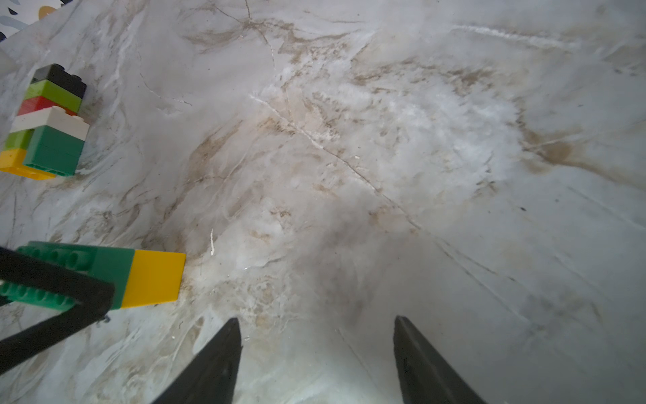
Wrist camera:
the yellow brick at (158, 268) side relative to gripper (left/right): left
the green brick at (55, 90) side relative to gripper (left/right): left
jaw tips to the green brick at (55, 90) forward along the gripper's axis: 21.2 cm
